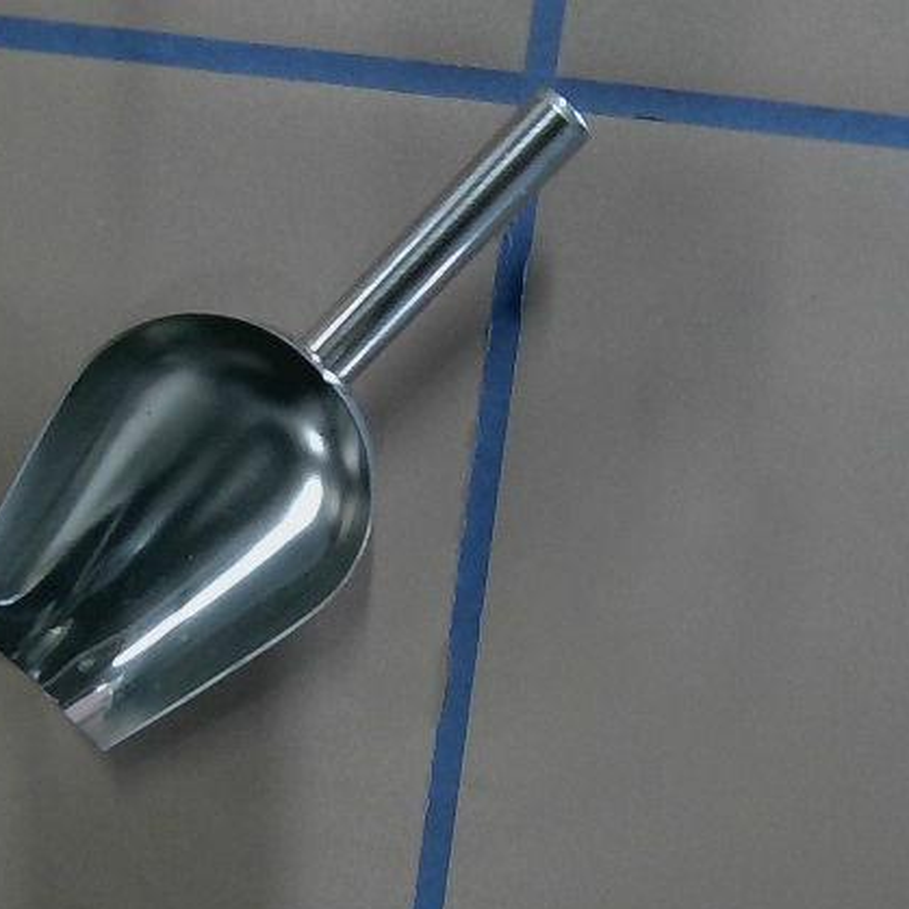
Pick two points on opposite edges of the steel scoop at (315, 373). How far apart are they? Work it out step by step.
Actual span ≈ 22.0 cm
Edge pixels: (19, 669), (578, 111)
Span in pixels = √((578 − 19)² + (669 − 111)²) = 790 px
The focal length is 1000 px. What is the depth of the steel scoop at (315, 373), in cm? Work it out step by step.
Depth = focal length × actual span / span in pixels = 1000 × 22.0 / 790 = 27.8 cm
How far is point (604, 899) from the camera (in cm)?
32.0
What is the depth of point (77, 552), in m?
0.286
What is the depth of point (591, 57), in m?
0.296
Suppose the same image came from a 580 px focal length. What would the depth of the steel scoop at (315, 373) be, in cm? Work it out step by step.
Depth = focal length × actual span / span in pixels = 580 × 22.0 / 790 = 16.2 cm
